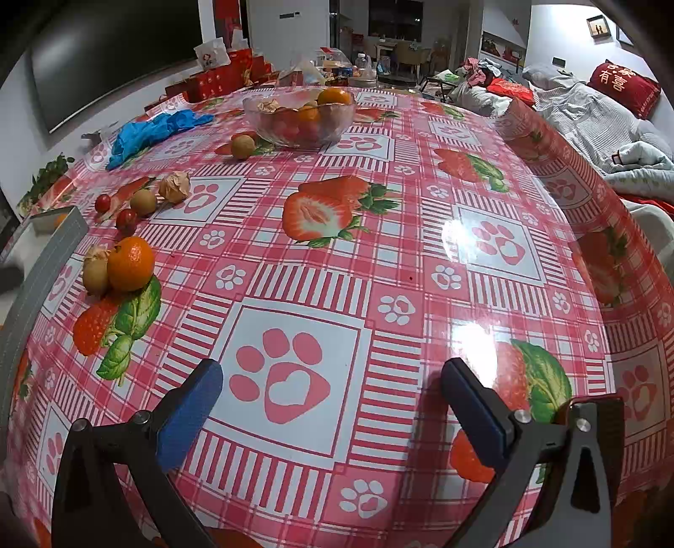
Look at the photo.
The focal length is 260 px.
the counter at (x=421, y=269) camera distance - 14.9 cm.
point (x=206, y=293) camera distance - 14.0 cm.
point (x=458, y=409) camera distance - 8.6 cm.
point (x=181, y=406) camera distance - 7.0 cm.
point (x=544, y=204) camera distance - 20.1 cm.
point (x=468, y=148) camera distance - 26.6 cm.
